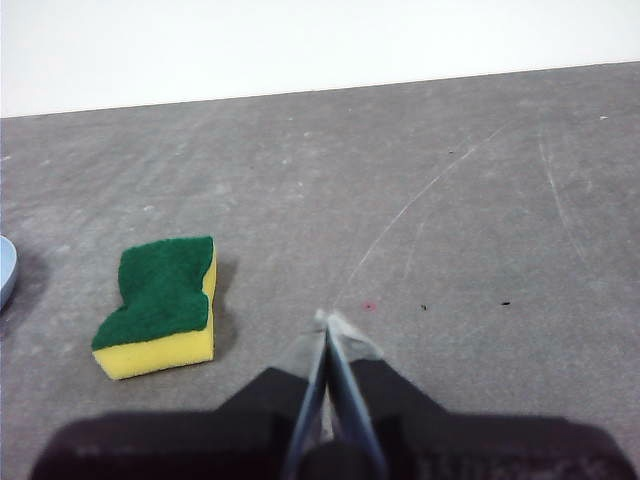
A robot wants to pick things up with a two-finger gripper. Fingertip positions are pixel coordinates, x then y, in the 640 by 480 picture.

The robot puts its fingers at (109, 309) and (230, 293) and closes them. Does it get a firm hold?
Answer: Yes

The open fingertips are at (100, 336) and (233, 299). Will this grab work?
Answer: Yes

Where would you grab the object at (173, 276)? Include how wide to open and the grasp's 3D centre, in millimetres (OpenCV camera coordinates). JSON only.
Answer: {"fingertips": [[105, 315], [231, 301]], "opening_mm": 88, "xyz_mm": [-111, 49, 316]}

